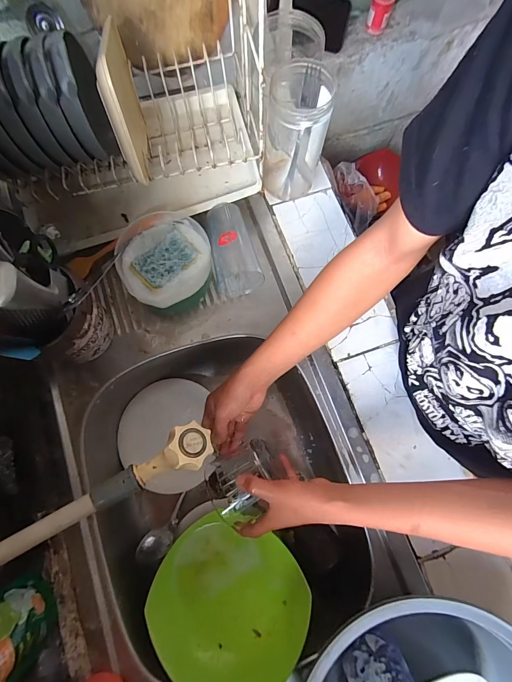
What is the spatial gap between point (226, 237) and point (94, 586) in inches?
21.41

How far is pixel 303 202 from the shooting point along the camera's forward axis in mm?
584

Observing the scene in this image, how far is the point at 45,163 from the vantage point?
0.466 meters

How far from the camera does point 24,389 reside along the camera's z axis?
1.604 feet

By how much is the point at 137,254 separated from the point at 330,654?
576 millimetres

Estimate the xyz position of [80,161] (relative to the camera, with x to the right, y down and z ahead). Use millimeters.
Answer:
(-265, -268, 478)

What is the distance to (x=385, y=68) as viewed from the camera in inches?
29.52

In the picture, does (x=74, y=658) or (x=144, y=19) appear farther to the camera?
(x=144, y=19)

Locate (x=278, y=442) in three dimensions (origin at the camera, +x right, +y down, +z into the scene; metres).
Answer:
(0.041, 0.191, 0.589)

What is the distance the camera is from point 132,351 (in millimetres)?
516

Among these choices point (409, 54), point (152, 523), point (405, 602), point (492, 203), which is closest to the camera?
point (492, 203)

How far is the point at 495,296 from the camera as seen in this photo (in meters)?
0.248

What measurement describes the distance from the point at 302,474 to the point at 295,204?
485 millimetres

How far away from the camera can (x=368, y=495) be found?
0.366m

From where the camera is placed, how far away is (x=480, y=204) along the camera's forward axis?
22.8cm

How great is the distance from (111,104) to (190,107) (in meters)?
0.254

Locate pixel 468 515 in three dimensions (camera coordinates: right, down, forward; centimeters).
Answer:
(21.2, 17.5, 32.0)

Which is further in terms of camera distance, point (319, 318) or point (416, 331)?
point (416, 331)

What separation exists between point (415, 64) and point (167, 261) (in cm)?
76.1

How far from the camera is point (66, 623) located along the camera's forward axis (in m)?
0.413

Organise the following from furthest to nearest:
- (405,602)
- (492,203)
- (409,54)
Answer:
(409,54) > (405,602) > (492,203)

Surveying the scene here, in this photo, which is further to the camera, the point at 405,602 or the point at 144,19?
the point at 144,19

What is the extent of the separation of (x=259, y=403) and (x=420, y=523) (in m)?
0.237
